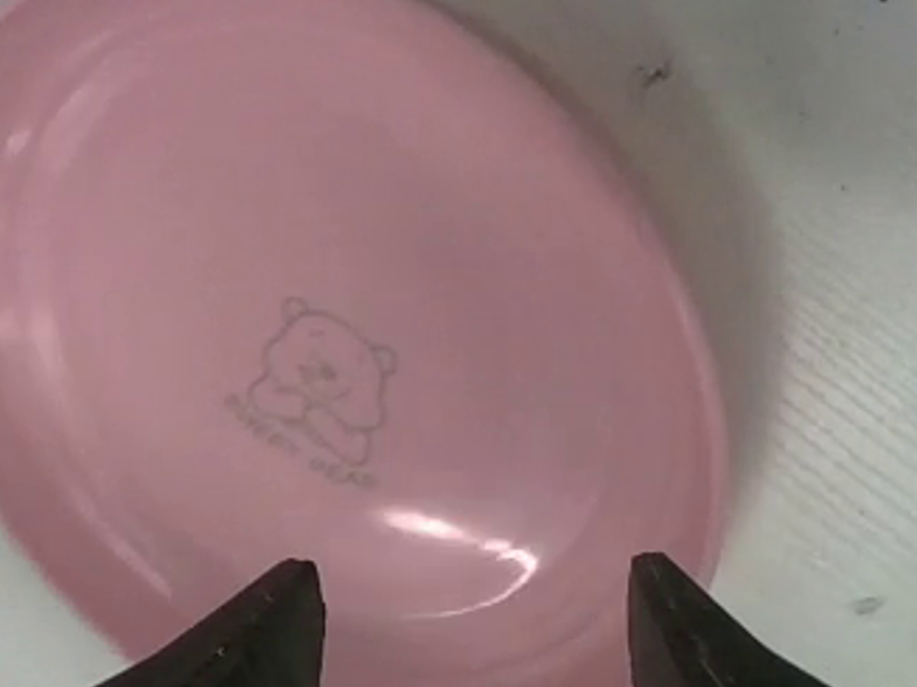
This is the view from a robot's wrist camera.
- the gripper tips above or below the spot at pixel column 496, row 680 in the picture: Above
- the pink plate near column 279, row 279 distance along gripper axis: 11 cm
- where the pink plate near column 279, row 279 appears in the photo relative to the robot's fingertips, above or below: Above
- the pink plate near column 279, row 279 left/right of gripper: Left
